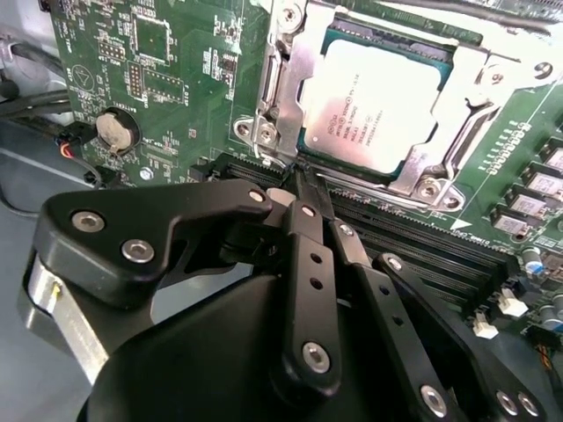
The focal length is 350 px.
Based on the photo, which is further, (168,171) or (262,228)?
(168,171)

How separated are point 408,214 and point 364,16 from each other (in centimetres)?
8.5

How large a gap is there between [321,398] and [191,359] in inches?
0.96

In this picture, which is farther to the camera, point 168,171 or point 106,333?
point 168,171

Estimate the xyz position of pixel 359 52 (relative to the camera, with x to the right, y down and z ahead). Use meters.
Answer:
(0.026, -0.052, 0.115)

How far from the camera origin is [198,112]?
15.9cm

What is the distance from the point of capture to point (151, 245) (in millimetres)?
76

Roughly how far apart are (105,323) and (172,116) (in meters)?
0.119

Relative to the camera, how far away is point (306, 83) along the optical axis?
12.8cm

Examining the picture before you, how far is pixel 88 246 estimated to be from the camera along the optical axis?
0.068 m

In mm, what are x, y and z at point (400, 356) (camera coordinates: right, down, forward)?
(26, 32, 74)

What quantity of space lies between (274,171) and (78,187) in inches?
4.78

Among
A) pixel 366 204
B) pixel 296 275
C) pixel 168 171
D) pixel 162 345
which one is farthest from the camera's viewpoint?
pixel 168 171

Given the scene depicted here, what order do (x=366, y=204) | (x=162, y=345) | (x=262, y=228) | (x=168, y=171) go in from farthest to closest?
(x=168, y=171) > (x=366, y=204) > (x=262, y=228) > (x=162, y=345)

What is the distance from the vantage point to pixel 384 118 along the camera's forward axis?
126mm

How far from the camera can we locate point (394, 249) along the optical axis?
0.168m

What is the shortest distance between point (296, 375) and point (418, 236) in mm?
116

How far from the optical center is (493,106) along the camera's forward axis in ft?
0.379

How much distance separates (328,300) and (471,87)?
0.281 ft

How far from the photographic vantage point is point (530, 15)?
101mm

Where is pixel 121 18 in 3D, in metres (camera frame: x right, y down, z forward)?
(-0.066, -0.079, 0.143)

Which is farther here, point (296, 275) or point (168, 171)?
point (168, 171)

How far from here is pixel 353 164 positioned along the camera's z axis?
146 millimetres
